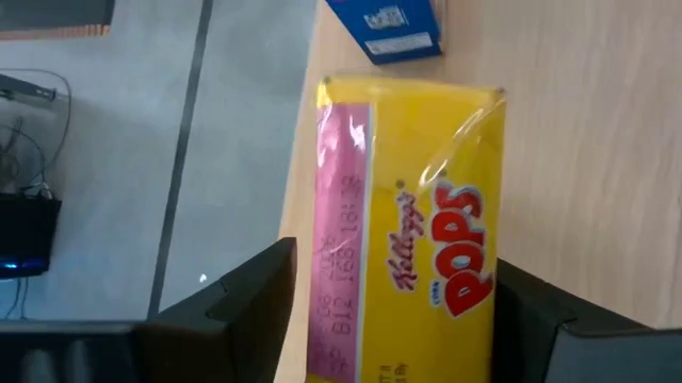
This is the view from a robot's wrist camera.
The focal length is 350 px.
> Measure how far the blue box @ (391,26) sits above or below the gripper's centerline in the wrist view.
0.075 metres up.
> Measure how far the yellow cereal box @ (410,132) sits above or below the gripper's centerline in the wrist view.
0.043 metres up.
> How far is the blue box @ (391,26) laterally from where the fingertips are?
0.013 metres right.
> Robot, how far forward along the approach axis is the blue box @ (391,26) from your fingertips?
0.085 metres.
> For alignment with the yellow cereal box @ (410,132), what lateral step should the arm take?
0.004 metres right.
